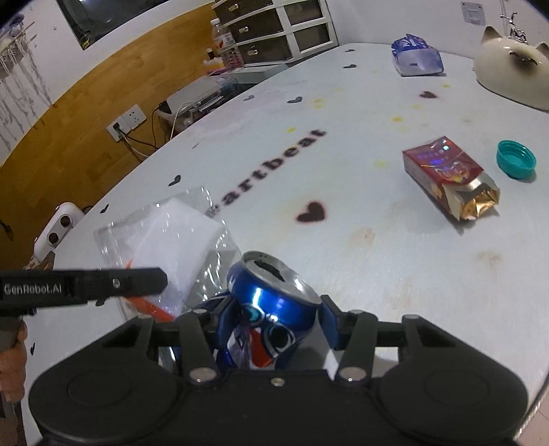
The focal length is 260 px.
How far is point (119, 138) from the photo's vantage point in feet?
2.882

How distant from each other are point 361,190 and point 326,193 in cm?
3.4

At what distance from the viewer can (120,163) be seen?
3.054 ft

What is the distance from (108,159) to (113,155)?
0.092 feet

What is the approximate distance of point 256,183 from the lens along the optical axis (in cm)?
28.7

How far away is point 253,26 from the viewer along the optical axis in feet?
1.877

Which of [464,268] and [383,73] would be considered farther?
[383,73]

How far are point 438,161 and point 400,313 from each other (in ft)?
0.434

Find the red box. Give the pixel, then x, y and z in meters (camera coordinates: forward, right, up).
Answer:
(450, 176), at (0.168, 0.136, 0.050)

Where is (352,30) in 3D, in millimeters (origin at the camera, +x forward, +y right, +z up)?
(567, 220, 643)

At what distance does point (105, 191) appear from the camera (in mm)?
939

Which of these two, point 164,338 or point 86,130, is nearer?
point 164,338

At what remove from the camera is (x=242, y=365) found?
0.108 meters

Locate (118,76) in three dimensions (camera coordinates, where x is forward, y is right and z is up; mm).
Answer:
(734, -668, 669)

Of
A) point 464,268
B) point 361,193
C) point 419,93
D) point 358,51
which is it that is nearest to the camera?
point 464,268

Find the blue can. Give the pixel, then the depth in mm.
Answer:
[275, 302], 109 mm

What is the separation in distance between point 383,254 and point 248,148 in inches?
9.86

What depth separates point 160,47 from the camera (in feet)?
2.507

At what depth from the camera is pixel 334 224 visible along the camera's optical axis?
8.40 inches
